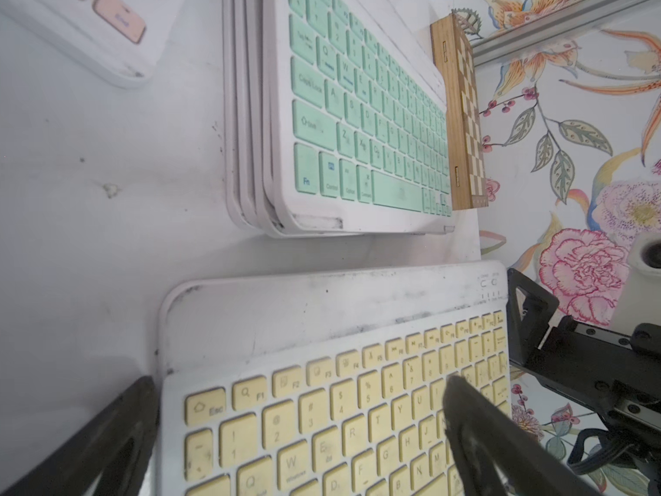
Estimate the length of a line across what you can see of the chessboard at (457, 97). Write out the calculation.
Real span ≈ 23.9 cm
Edges: (447, 16), (472, 207)
Span in the image = sqrt((472 - 447)^2 + (207 - 16)^2) = 193 px
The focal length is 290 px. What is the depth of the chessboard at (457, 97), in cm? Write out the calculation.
Distance = focal length * real span / span in the image = 290 * 23.9 / 193 = 35.9 cm
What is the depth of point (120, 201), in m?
0.094
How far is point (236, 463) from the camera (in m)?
0.100
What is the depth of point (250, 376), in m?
0.106
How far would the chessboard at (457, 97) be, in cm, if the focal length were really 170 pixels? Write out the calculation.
Distance = focal length * real span / span in the image = 170 * 23.9 / 193 = 21.1 cm
